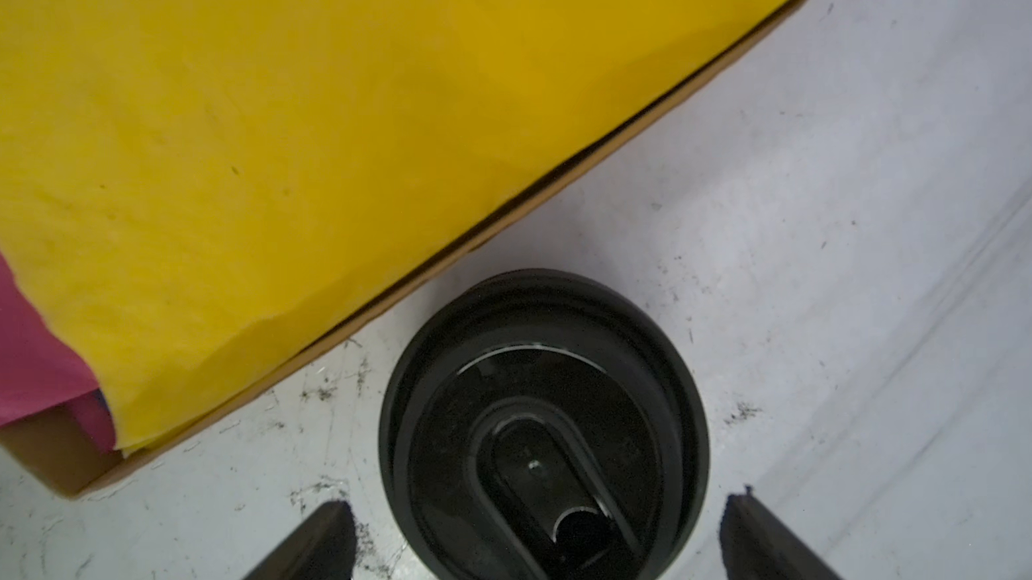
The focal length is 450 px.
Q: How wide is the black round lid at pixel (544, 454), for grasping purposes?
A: roughly 8.3 cm
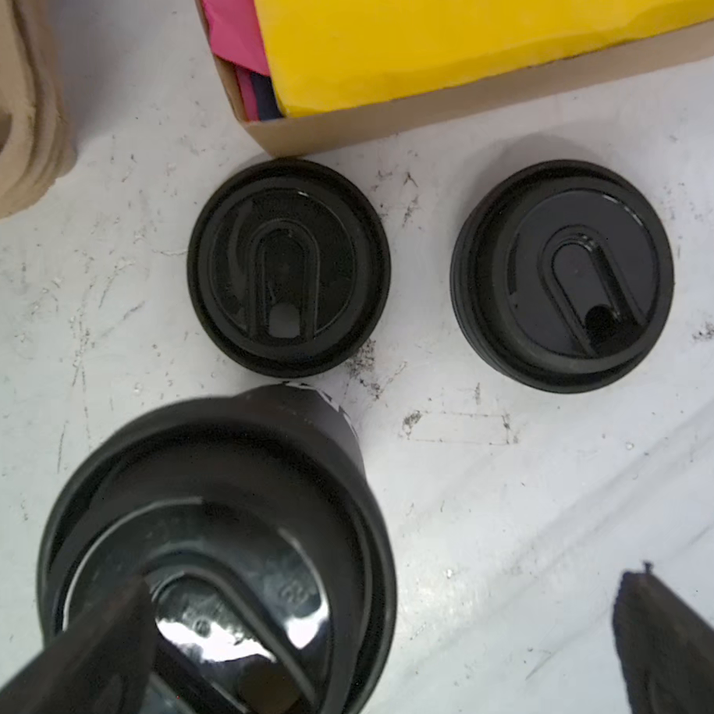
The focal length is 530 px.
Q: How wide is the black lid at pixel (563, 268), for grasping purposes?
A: roughly 8.4 cm
